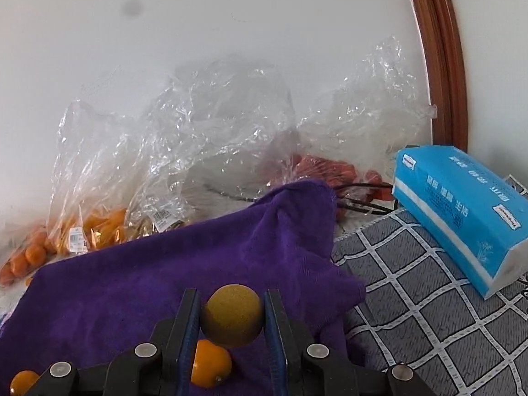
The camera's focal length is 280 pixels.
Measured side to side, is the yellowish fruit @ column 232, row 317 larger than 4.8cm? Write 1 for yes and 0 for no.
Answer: 0
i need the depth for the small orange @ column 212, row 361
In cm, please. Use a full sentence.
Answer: The range from the camera to the small orange @ column 212, row 361 is 16.5cm.
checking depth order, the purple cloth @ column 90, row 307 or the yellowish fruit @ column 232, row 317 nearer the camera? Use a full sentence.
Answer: Of the purple cloth @ column 90, row 307 and the yellowish fruit @ column 232, row 317, the shallower in depth is the yellowish fruit.
